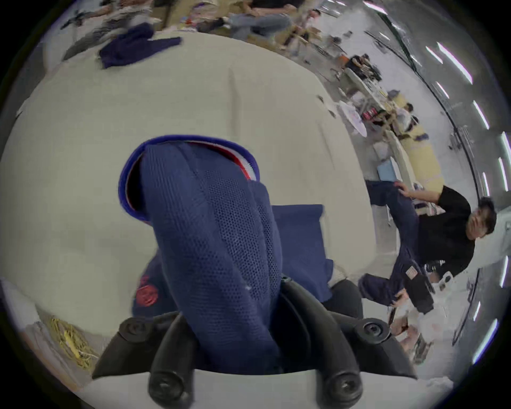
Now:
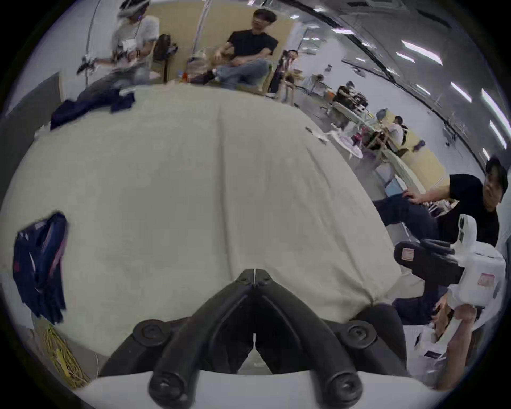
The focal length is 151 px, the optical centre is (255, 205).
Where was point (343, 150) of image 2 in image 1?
[348, 124]
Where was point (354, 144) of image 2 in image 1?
[361, 120]
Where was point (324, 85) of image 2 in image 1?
[340, 48]
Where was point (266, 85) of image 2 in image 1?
[281, 40]
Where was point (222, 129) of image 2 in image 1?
[232, 88]
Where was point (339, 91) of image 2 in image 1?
[353, 60]
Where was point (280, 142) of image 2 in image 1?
[292, 110]
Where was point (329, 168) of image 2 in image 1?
[334, 145]
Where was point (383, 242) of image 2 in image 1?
[367, 227]
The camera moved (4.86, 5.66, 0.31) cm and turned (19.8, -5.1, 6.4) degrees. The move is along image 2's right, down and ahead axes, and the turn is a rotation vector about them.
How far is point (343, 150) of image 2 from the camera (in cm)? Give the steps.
Match in image 1: (348, 124)
Lens distortion: too large to triangulate
Depth: about 86.3 cm
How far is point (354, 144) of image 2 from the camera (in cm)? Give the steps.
Match in image 1: (361, 120)
Lens distortion: too large to triangulate
Depth: about 89.9 cm
